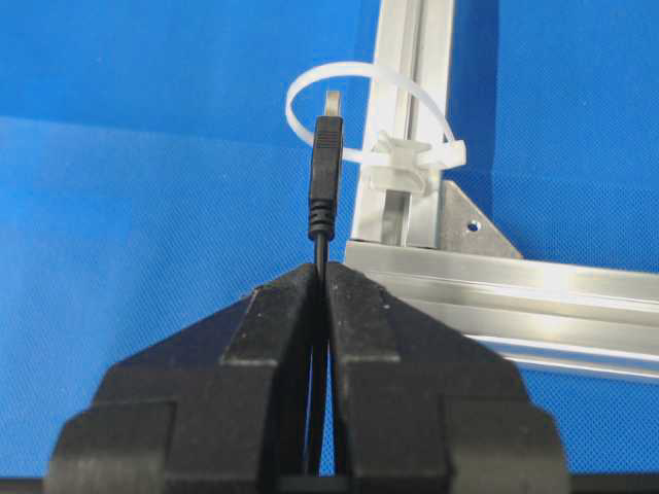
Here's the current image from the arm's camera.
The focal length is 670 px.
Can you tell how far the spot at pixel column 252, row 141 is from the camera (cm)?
about 27.8 centimetres

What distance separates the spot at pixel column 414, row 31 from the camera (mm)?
about 263 millimetres

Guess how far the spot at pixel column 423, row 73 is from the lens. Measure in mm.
about 254 millimetres

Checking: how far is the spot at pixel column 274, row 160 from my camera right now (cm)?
about 27.4 centimetres

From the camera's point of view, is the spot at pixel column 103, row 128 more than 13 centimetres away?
yep

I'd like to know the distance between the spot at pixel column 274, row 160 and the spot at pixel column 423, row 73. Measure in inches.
about 2.7 inches

